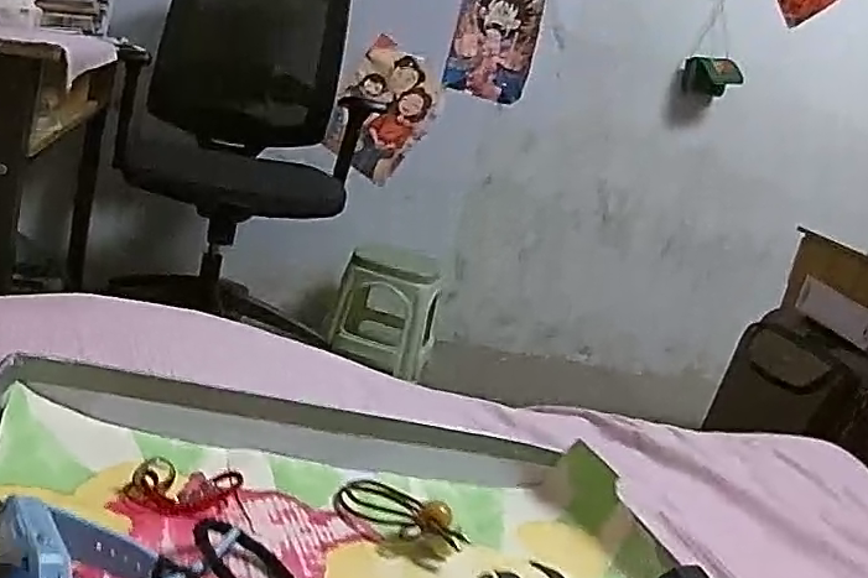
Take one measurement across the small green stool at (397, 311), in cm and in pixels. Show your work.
Physical span ≈ 26.4 cm
Endpoints: (338, 292), (434, 324)
Span in pixels = sqrt((434 - 338)^2 + (324 - 292)^2) = 101 px
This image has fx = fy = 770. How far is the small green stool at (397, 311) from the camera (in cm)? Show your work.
Depth = focal length * physical span / span in pixels = 770 * 26.4 / 101 = 201.3 cm
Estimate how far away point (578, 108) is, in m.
2.14
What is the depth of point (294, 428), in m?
0.41
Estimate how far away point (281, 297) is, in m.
2.19
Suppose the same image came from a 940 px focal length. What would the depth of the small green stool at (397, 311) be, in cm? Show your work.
Depth = focal length * physical span / span in pixels = 940 * 26.4 / 101 = 245.7 cm
